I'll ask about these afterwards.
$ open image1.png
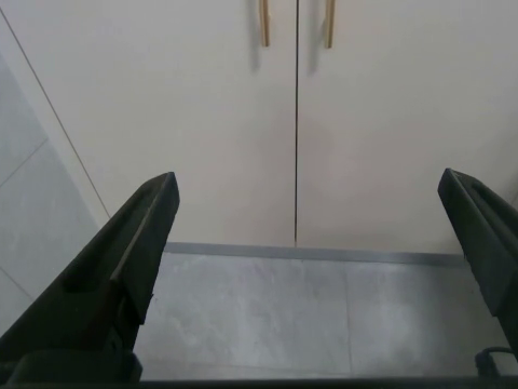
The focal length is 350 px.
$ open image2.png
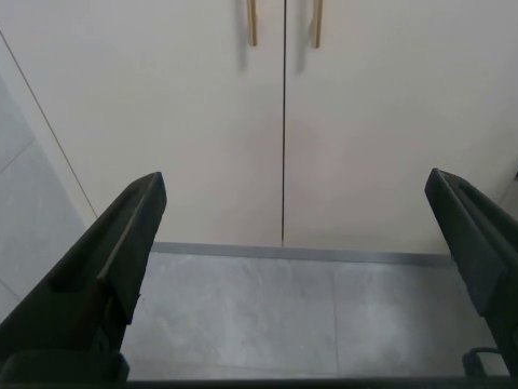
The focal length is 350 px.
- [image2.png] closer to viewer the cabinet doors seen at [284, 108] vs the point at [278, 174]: The cabinet doors seen at [284, 108]
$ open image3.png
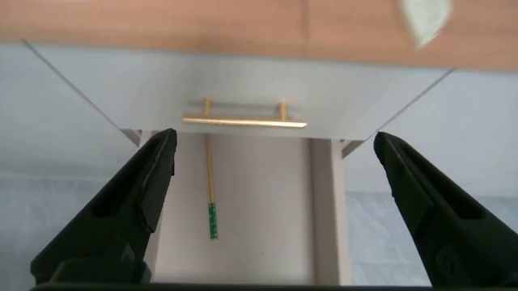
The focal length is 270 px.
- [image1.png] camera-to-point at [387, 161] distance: 595 millimetres
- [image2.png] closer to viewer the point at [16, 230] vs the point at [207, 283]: The point at [16, 230]
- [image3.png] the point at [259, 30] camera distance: 220 millimetres
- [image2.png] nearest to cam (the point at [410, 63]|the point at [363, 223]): The point at [410, 63]
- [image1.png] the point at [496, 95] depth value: 488 millimetres
